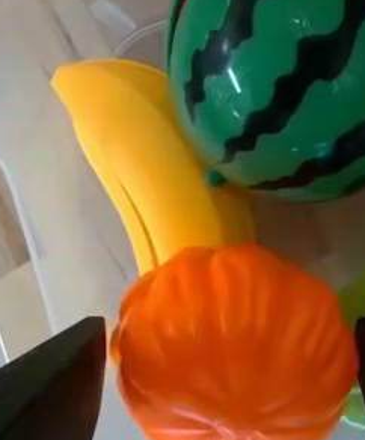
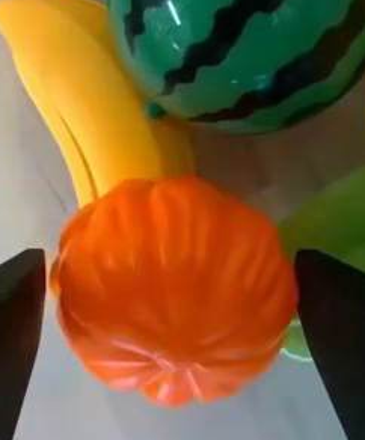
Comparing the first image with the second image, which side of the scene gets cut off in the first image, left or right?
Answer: Right
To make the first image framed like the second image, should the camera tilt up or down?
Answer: Down
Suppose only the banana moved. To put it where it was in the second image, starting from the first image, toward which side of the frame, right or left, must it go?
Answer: Left
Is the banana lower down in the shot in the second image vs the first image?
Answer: No
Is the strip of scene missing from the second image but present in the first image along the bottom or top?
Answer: Top
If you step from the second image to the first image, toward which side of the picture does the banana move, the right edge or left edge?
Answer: Right edge
